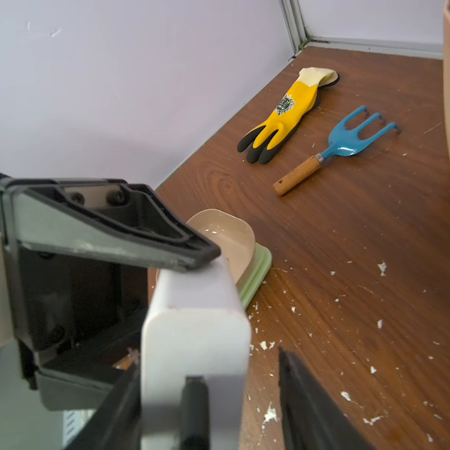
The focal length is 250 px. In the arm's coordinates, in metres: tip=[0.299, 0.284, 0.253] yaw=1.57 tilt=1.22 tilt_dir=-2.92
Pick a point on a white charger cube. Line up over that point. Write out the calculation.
White charger cube: at (194, 335)
Spot straight below the gripper: (209, 370)
Offset right in the picture ~ 0.016 m, after correcting for the viewing angle (in raw pixels, the point is left of the landing spot)
Offset up in the picture ~ -0.001 m
Picture right, in the arm's axes = (cos(yaw), sin(yaw)) = (cos(1.57), sin(1.57)) = (0.001, 1.000)
Picture up, in the arm's axes = (-sin(yaw), cos(yaw)) = (-1.000, 0.001)
Move = offset right * picture right + offset up * picture up = 0.016 * (0.001, 1.000) + (-0.001) * (-1.000, 0.001) = (0.001, 0.016) m
Goal = tip + move = (0.299, 0.284) + (0.001, 0.016) = (0.300, 0.300) m
Length of the move = sqrt(0.001**2 + 0.016**2) = 0.016 m
Lined up already (within 0.02 m)? 0.016 < 0.02, so yes
